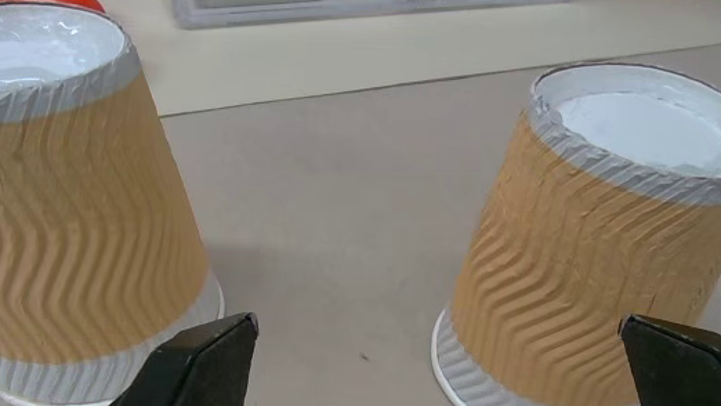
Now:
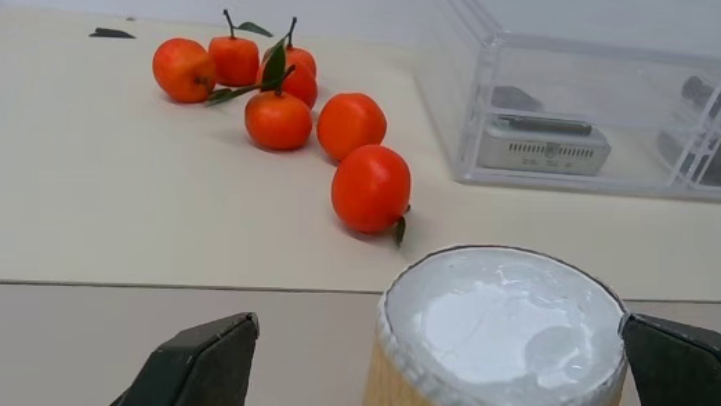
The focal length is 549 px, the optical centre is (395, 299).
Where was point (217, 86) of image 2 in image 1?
out of view
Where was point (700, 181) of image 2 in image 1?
out of view
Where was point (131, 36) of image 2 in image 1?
out of view
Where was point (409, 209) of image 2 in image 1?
hidden
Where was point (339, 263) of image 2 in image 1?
hidden
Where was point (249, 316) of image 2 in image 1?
on the gripper
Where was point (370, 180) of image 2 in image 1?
hidden
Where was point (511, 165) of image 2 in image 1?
[231, 0]
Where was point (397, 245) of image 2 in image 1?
hidden
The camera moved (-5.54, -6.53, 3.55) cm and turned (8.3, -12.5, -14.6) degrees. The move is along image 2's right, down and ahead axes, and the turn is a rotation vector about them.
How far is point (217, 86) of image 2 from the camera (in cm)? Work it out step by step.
Match in image 1: out of view, so can't triangulate
Estimated depth ≈ 41.4 cm
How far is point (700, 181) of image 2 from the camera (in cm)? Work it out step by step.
Match in image 1: out of view, so can't triangulate
Estimated depth ≈ 37.8 cm
